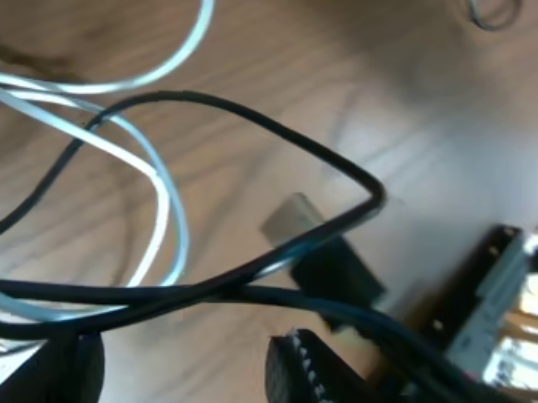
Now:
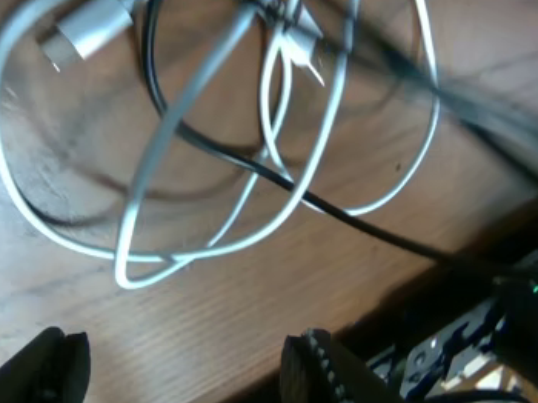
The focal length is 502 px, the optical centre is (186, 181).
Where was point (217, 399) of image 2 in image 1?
out of view
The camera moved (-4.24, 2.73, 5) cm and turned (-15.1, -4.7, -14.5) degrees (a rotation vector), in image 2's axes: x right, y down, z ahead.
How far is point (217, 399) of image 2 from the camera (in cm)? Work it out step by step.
In image 1: out of view, so can't triangulate
Depth ≈ 25.4 cm
